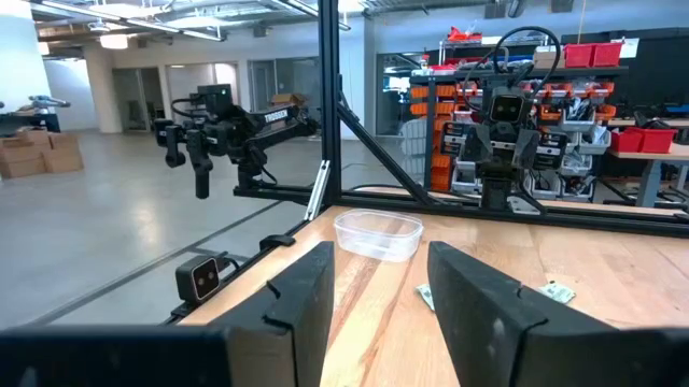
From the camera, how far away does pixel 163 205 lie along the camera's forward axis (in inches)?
133.89

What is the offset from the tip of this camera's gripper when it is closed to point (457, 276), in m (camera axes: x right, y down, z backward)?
(0.016, 0.001, 0.026)

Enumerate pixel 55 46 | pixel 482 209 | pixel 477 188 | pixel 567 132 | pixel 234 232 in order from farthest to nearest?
pixel 55 46
pixel 234 232
pixel 477 188
pixel 567 132
pixel 482 209

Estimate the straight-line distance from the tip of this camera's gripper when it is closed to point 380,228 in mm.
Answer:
575

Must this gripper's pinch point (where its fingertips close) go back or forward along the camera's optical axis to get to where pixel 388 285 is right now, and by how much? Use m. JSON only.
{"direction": "forward", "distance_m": 0.363}

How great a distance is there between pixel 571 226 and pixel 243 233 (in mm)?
2479

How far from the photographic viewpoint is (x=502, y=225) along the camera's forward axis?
0.69 m

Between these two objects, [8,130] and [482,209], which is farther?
[8,130]

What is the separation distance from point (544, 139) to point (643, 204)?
224.4cm

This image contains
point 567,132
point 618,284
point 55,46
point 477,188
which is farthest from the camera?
point 55,46

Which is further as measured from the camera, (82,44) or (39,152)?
(82,44)

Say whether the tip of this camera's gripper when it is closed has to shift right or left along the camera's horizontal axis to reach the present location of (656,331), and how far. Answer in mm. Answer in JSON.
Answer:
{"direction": "right", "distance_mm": 22}

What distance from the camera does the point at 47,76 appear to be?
5.08 metres

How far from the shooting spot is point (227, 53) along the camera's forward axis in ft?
17.54

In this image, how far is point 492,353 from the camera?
6.9cm

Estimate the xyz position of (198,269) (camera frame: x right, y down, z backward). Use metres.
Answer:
(-0.181, 0.090, -0.425)

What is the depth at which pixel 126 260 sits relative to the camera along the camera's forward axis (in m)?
2.32

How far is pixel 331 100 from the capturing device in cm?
76.5

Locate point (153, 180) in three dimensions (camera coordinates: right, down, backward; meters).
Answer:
(-2.320, -0.191, -4.152)

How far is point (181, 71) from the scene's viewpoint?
5410 mm

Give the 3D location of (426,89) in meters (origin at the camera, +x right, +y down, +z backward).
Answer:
(0.593, -0.786, -2.567)

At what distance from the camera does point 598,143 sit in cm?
189.4

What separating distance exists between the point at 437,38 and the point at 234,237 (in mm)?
4094

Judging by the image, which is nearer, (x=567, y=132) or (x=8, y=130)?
(x=567, y=132)

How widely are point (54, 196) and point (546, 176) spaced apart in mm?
4712

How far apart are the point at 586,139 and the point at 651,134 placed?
0.29 meters

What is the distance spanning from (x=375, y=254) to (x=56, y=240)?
310.5 centimetres
